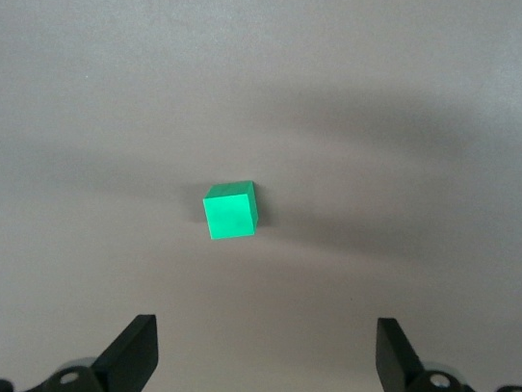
the green cube @ (231, 210) side-to-side offset	0.034 m to the left
Fingers up or down in cam image for the green cube @ (231, 210)	Up
gripper advance to level with the green cube @ (231, 210)	0.118 m
